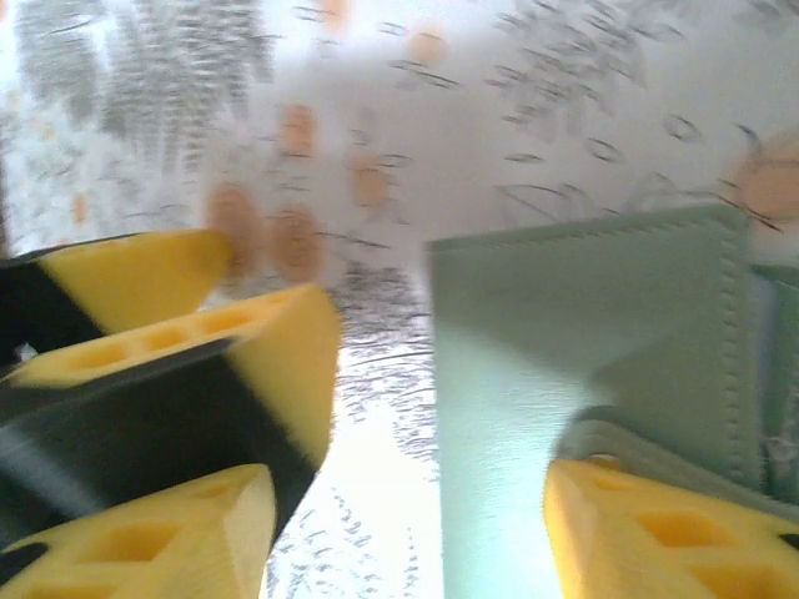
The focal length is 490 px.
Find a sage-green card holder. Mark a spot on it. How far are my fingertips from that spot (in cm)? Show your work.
Where the fingertips would meet: pixel (409, 484), depth ~ 9.3 cm
Sage-green card holder: pixel (614, 321), depth ~ 10.2 cm
Forward = object depth - fingertip depth = 10.2 - 9.3 = 0.9 cm
Right of the fingertips ~ 4.3 cm
Down from the fingertips ~ -3.1 cm
Total distance = sqrt(forward**2 + right**2 + down**2) = sqrt(0.9**2 + 4.3**2 + (-3.1)**2) = 5.4 cm
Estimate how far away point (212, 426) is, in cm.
8.6
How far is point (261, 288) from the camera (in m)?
0.196
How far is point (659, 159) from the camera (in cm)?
10.0
